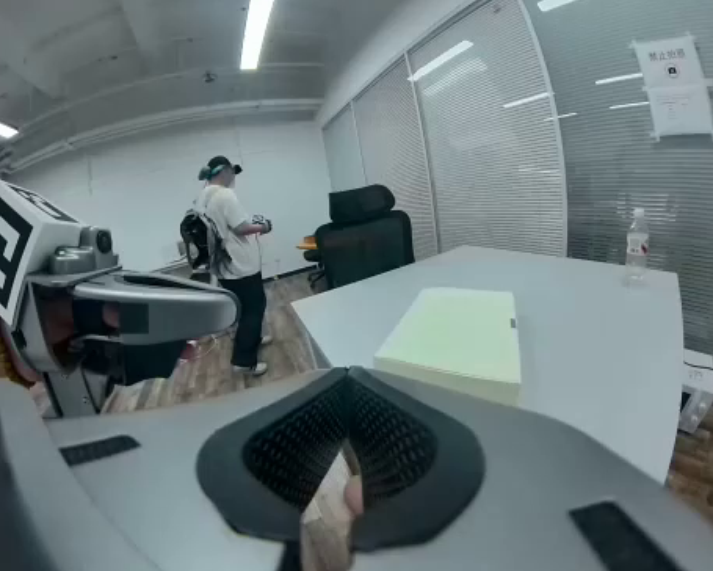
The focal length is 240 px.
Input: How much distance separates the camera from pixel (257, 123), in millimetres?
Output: 3094
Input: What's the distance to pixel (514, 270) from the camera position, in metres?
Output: 0.806
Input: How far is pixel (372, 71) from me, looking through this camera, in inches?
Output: 76.9
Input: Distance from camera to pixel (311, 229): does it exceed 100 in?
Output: Yes.
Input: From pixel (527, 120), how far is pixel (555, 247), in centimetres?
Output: 79.3
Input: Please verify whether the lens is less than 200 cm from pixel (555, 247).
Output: Yes.
